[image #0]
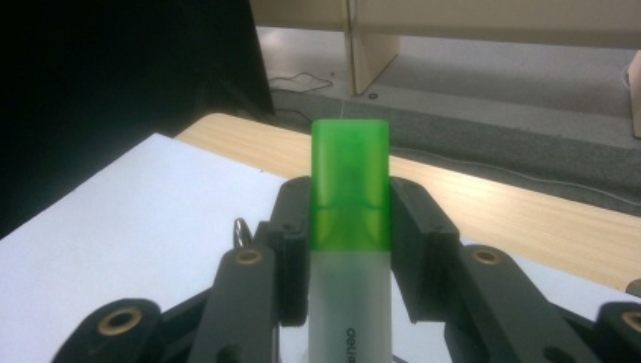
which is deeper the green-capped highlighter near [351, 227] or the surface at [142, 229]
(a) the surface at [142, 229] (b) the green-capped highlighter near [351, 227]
a
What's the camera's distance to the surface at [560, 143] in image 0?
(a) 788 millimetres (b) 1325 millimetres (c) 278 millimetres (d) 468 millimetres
b
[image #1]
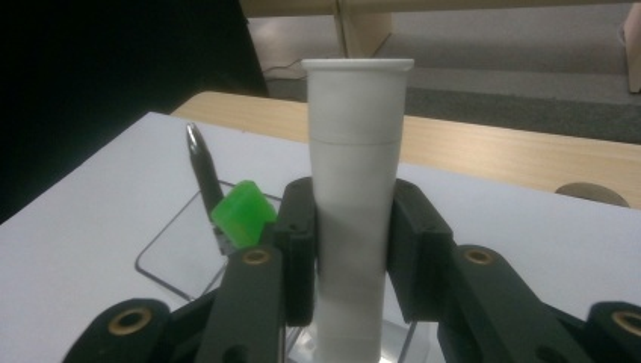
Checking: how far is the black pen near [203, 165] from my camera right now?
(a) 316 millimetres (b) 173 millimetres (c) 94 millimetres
b
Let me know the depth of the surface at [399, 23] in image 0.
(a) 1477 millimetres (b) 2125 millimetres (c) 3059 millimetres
a
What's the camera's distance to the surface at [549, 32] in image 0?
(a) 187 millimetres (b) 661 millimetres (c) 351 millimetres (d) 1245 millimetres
d
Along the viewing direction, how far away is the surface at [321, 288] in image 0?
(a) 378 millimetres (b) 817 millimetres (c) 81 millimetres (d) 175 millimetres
c
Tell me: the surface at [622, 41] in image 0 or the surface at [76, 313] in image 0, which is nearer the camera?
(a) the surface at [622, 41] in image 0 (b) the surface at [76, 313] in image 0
b
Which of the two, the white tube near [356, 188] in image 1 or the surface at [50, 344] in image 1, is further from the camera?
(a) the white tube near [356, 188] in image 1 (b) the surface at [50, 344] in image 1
b
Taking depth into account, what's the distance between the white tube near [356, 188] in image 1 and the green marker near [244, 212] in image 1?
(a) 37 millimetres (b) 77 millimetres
b
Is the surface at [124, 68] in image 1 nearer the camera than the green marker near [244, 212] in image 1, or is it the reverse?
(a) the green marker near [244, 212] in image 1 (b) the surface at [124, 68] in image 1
a
